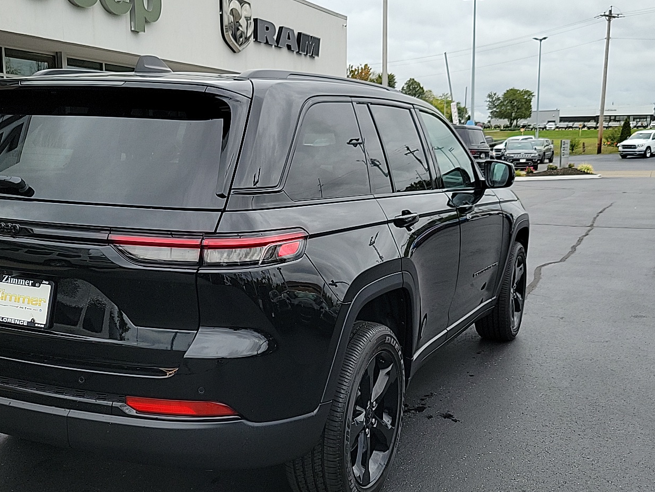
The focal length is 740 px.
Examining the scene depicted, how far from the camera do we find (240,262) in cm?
245

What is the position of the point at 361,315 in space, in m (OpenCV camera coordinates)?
(0.15, 0.30, 3.18)

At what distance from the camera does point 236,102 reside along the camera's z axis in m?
2.69

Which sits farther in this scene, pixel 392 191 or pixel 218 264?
pixel 392 191

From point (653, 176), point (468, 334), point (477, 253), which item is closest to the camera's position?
point (477, 253)

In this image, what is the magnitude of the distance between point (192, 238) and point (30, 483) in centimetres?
174

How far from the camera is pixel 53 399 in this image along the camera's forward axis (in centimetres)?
259

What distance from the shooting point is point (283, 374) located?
2.57 metres

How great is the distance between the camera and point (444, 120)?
15.6 ft

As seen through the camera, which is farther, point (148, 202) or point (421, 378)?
point (421, 378)

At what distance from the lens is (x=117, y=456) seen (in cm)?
256

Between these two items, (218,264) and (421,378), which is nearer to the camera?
(218,264)

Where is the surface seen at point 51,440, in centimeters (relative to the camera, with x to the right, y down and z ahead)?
(-97, 69, 261)

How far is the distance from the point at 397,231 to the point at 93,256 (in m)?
1.41

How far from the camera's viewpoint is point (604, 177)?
32401mm

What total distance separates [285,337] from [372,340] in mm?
594

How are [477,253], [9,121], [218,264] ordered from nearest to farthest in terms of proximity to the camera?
[218,264] → [9,121] → [477,253]

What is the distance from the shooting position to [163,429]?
2.48 m

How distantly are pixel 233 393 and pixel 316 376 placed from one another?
1.16 ft

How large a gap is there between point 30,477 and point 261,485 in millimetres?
1083

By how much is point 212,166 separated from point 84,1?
553 inches

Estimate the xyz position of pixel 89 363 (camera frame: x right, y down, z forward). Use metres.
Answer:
(-0.81, 0.40, 2.53)

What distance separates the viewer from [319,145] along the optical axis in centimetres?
303
